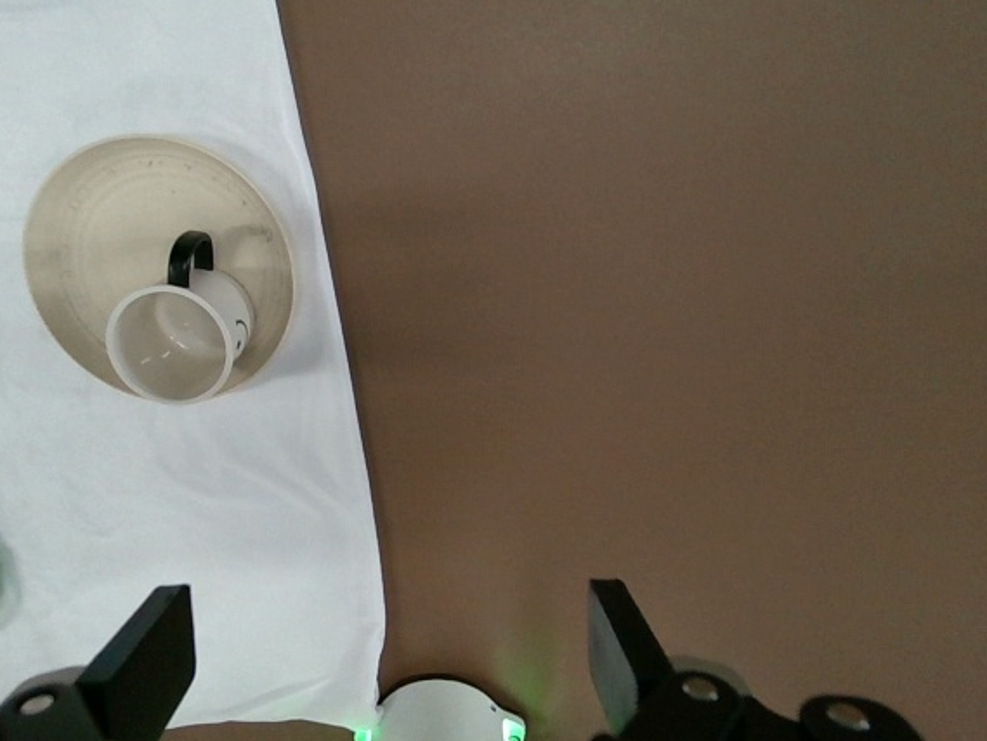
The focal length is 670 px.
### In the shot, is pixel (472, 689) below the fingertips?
Yes.

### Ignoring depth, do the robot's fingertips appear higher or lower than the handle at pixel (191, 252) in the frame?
Lower.

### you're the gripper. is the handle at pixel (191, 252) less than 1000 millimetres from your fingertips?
Yes.

